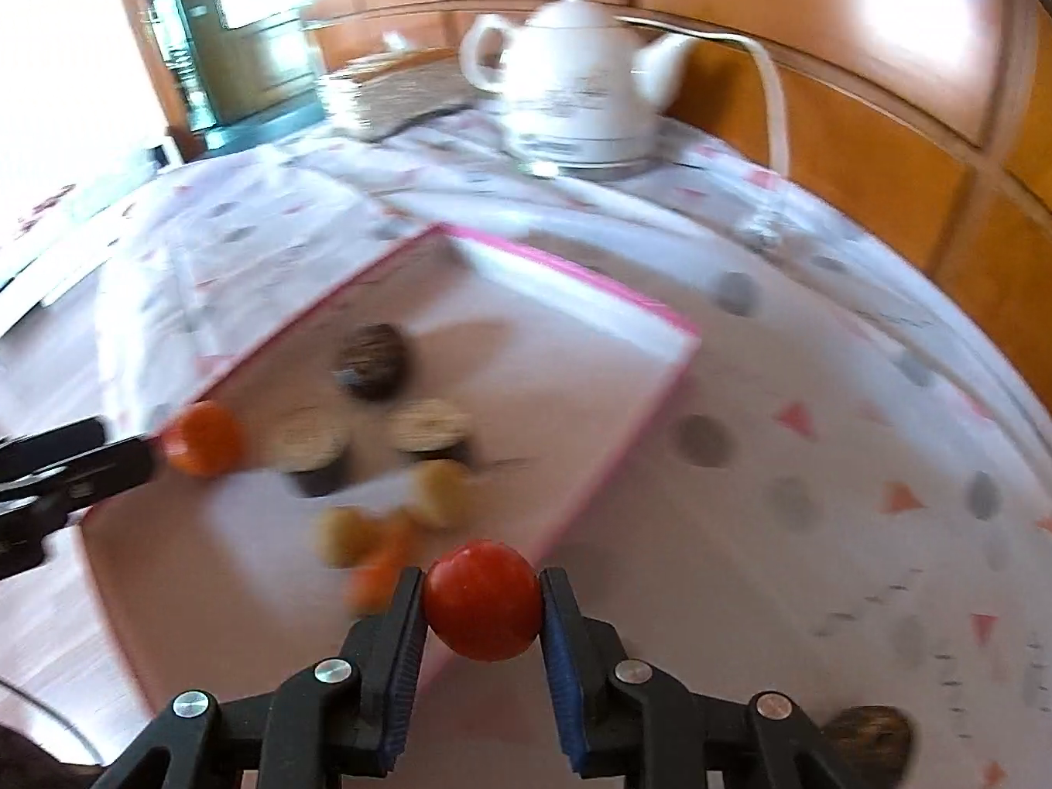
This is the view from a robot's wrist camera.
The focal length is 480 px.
Estimate the camera's range to the pink tray.

18.9 centimeters.

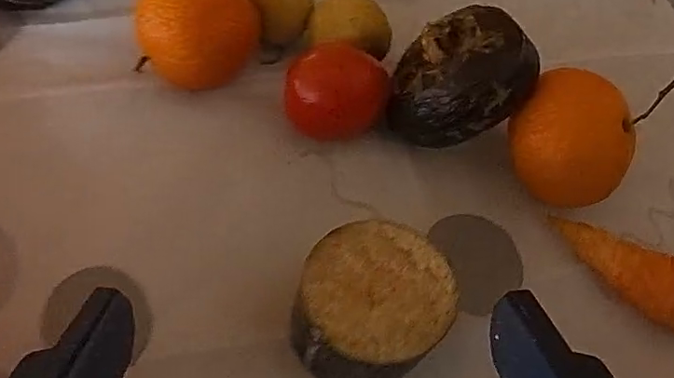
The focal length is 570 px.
Estimate the camera's range to the small red fruit.

15.7 centimeters.

